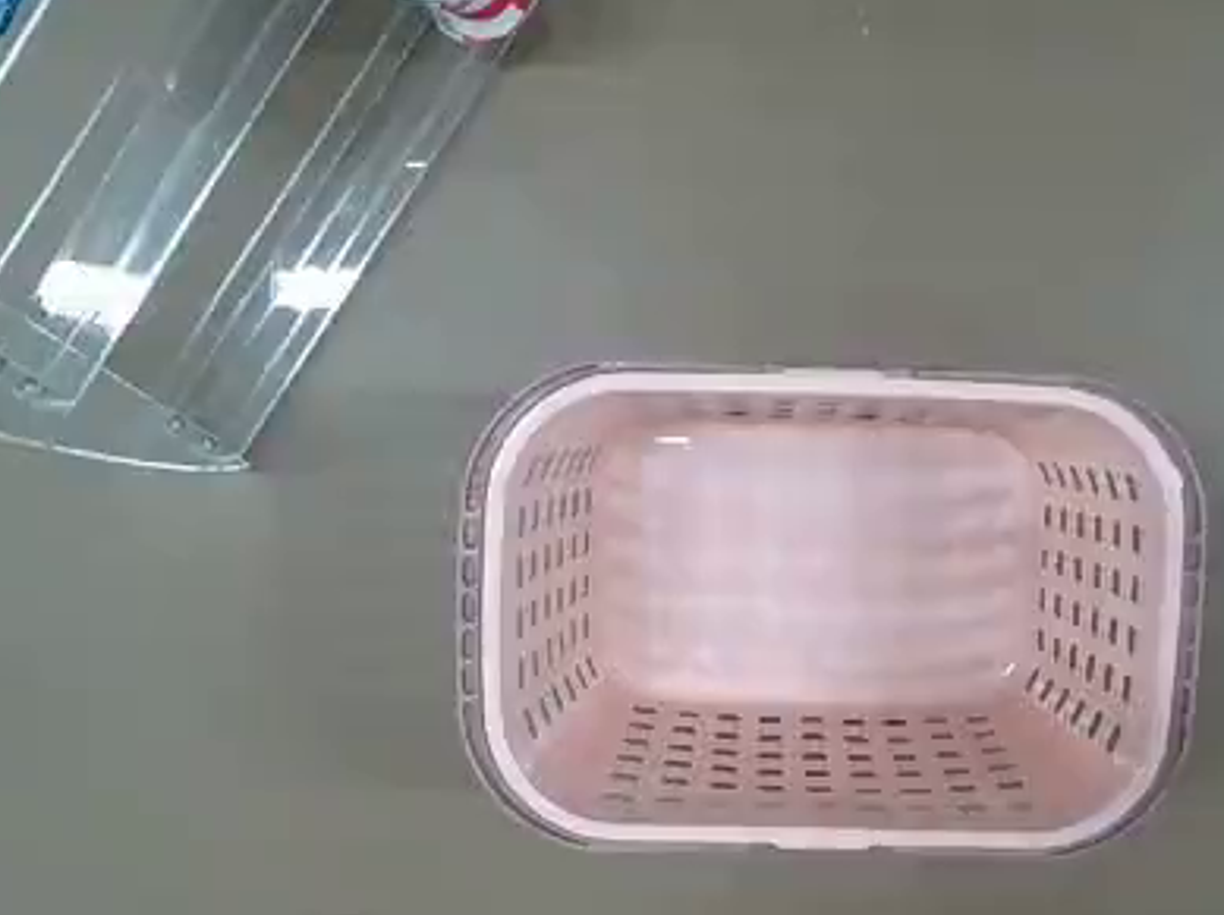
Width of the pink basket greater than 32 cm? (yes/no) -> no
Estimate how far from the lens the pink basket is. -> about 49.1 cm
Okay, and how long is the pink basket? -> about 30.1 cm
